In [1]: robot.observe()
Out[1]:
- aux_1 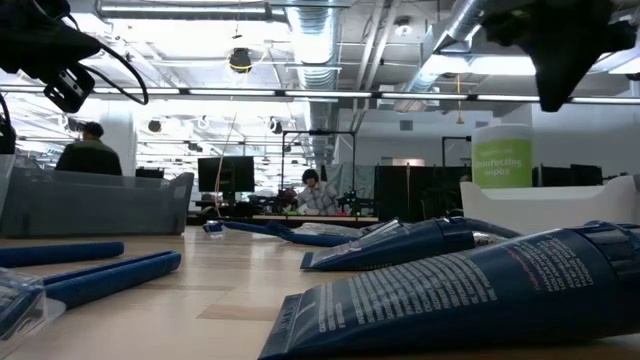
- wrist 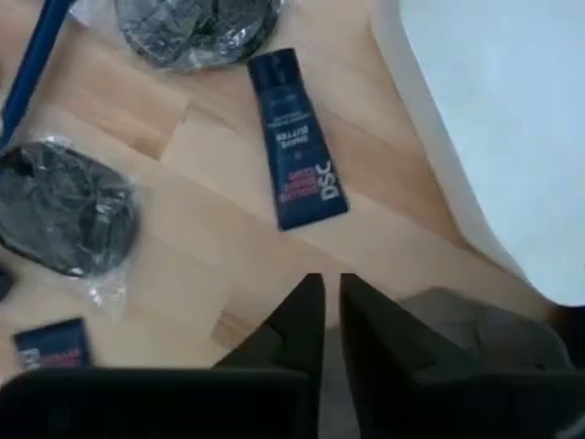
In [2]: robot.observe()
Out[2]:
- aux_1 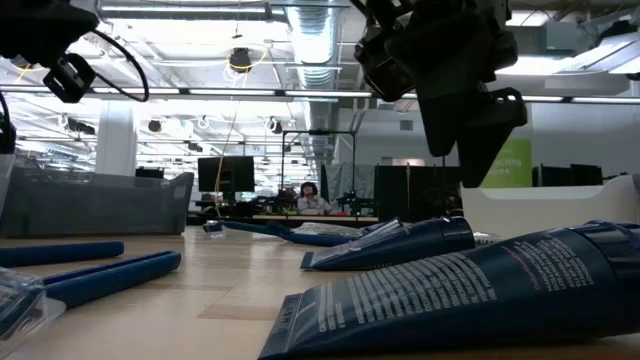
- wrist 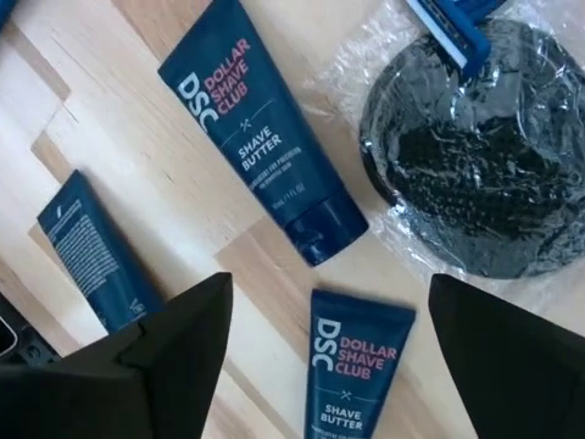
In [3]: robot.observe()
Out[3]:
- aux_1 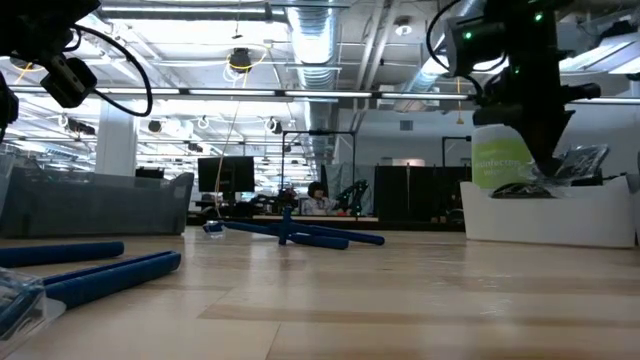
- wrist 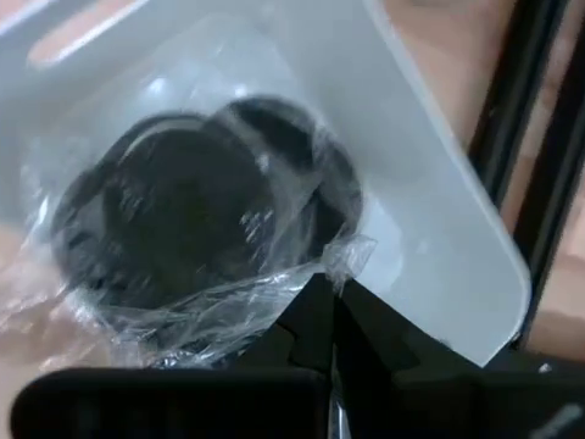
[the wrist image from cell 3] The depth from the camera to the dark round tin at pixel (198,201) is 0.169 metres.
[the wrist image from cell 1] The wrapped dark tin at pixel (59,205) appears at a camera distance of 0.236 metres.
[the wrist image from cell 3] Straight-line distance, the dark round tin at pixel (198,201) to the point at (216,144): 0.028 metres.
